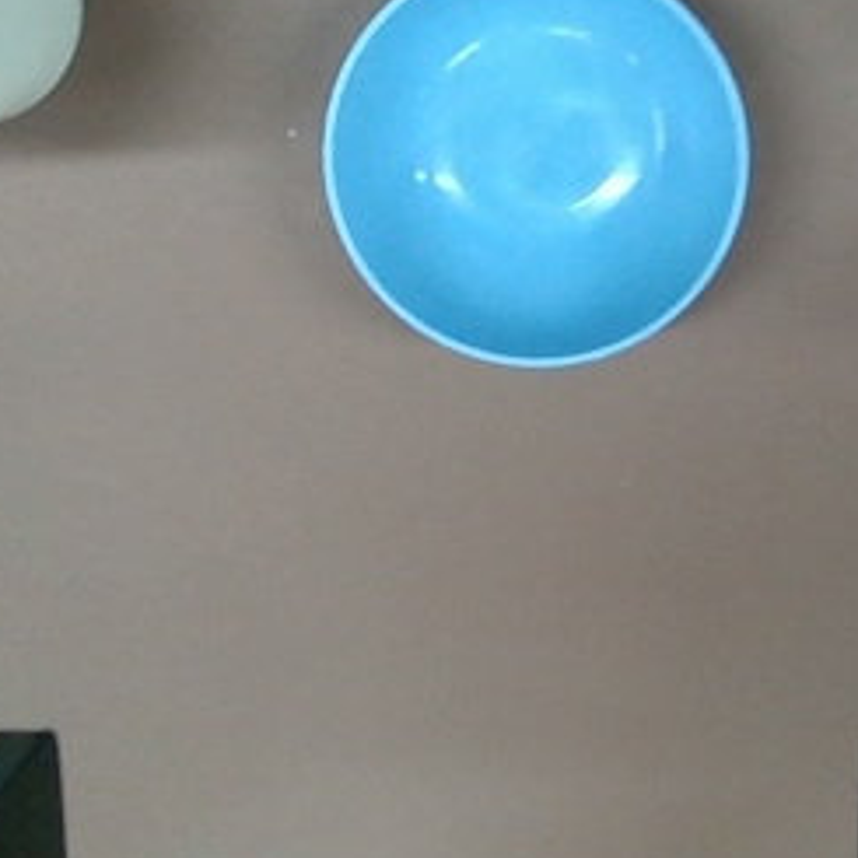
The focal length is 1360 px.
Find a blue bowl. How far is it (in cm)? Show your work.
Location: (541, 152)
Opposite edges: (323, 157), (747, 157)
Size in the image = 747 - 323 = 424 px
Physical size ≈ 13.7 cm
Depth = focal length · physical size / size in the image = 1360 · 13.7 / 424 = 43.9 cm
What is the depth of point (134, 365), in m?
0.516
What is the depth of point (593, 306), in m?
0.464
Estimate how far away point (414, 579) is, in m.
0.535
